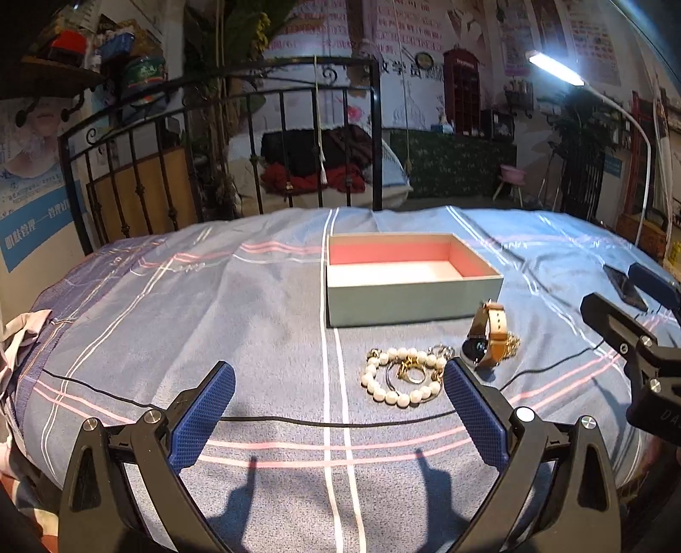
Query: Depth of the point at 452,153 from the viewer?
Result: 2.297 m.
Query: Depth reading at the point at 241,353?
Result: 0.230 m.
Query: Give me the direct distance from the point at 178,152 to the point at 241,353.
Result: 0.844 m.
Query: How far does the camera sit from the point at 269,340?
Result: 0.247 m.
Query: depth from camera for the point at 376,123
Result: 0.830 m.
Query: So how far away from us is the point at 367,510 in this picture?
Result: 0.107 m.
Query: Depth reading at the point at 347,254?
Result: 0.386 m.
Query: The point at 178,152 is how far from the camera?
Result: 0.691 m.
